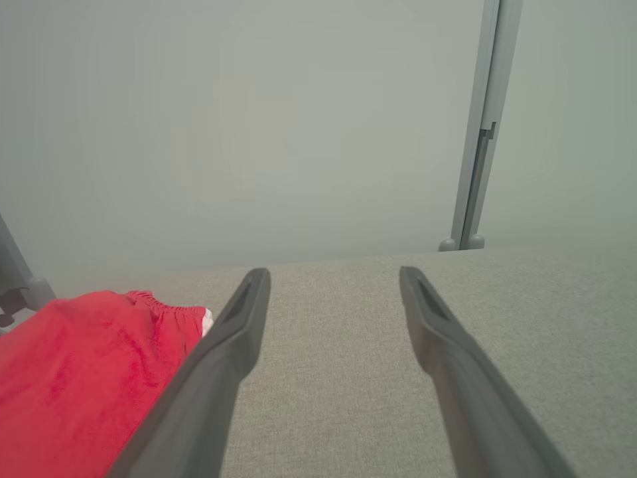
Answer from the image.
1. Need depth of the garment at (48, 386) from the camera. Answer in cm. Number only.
22.8
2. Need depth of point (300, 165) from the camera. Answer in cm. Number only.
67.6
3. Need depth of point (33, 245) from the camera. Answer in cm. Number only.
71.8
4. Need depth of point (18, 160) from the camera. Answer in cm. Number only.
63.6
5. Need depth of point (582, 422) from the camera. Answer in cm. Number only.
21.7
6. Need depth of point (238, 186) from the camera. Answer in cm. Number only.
68.8
